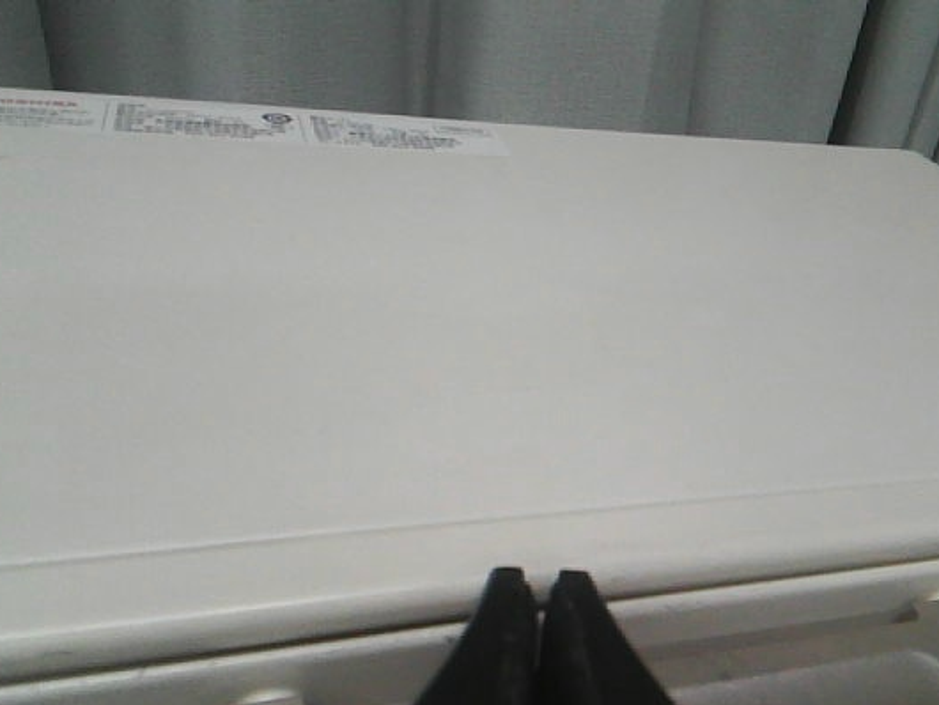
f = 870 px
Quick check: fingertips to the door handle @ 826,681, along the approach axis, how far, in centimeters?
1.5 cm
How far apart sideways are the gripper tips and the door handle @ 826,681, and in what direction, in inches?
1.8 in right
